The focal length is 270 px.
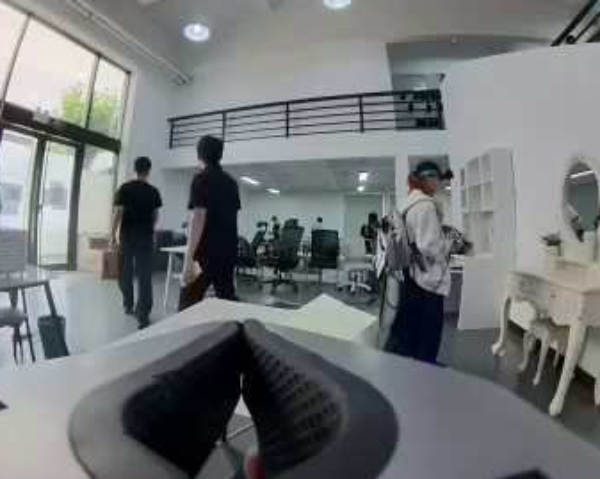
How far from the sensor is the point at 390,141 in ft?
16.871

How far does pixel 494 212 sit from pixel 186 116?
6805 mm

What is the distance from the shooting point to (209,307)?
1.248 meters

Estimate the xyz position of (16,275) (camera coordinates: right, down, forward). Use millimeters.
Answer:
(-1663, 302, 1106)

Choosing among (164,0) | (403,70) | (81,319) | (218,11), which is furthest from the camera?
(403,70)

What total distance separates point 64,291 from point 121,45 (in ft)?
17.899

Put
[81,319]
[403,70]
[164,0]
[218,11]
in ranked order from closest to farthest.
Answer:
[81,319]
[164,0]
[218,11]
[403,70]

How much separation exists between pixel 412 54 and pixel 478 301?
609.2cm

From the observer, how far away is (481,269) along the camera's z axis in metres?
2.997

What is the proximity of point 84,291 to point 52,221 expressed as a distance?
1.858 m

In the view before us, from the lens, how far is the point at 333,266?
510.6cm

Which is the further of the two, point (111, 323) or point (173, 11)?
point (173, 11)

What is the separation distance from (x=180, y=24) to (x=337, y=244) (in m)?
6.777

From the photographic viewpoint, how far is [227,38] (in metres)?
5.802

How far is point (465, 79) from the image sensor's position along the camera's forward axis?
3.638 m

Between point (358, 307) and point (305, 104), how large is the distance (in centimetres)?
436.7

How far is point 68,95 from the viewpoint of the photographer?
11.935ft

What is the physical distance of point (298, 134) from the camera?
5683mm

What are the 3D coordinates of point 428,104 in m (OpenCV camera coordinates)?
(2.925, -2.832, 5.356)

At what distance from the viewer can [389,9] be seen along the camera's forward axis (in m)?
4.980

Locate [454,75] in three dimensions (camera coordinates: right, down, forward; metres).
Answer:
(2.827, -2.689, 3.991)

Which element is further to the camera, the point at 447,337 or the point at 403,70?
the point at 403,70
